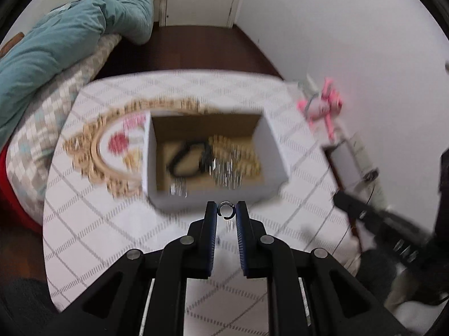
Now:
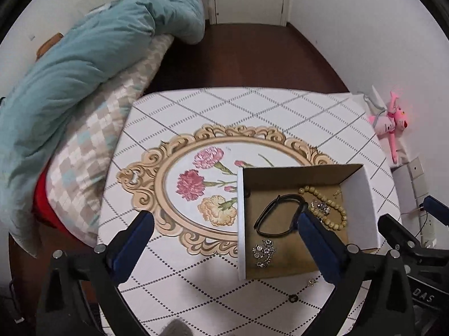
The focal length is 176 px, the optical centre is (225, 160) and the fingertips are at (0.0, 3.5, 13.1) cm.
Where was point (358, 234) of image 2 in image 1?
[271, 175]
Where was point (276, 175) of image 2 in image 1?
[181, 122]
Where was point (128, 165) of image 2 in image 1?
[72, 135]
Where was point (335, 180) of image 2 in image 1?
[243, 131]
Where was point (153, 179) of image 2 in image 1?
[90, 143]
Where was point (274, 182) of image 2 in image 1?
[183, 131]
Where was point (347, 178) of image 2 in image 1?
[254, 128]
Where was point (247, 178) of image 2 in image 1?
[156, 126]
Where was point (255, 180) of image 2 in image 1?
[165, 129]
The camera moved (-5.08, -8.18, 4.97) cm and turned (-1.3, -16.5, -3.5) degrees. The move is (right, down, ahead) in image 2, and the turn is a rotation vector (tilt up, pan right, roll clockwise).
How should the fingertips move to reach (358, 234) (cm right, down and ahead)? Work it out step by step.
Same point in image 1: (271, 175)
Lens distortion: too large to triangulate
Depth ≈ 18.2 cm
Right of the camera ≈ 19.4 cm
Down from the camera ≈ 10.8 cm
From the fingertips = (right, down, depth) - fingertips = (19.4, 10.8, 18.2) - (0.0, 3.5, 13.1) = (19.4, 7.3, 5.1) cm
Is that point where the fingertips would close? no
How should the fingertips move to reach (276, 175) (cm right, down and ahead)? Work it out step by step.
Same point in image 1: (181, 122)
Lens distortion: small
Without the rotation = (181, 122) rotated by (1.3, 16.5, 3.5) degrees = (235, 118)
Parallax in y = 118 - 175 = -57 px
Pixels from centre = 118 - 160 = -42 px
Depth = (focal length · move down - pixels from centre · move ahead) / parallax = (176 · (-8.18) - (-42) · 4.97) / (-57) = (-1439.68 - (-208.74)) / (-57) = -1230.94 / (-57) = 21.6 cm
Right of the camera ≈ 6.6 cm
Down from the camera ≈ 1.9 cm
From the fingertips = (right, down, depth) - fingertips = (6.6, 1.9, 21.6) - (0.0, 3.5, 13.1) = (6.6, -1.6, 8.5) cm
Is that point where the fingertips would close? no
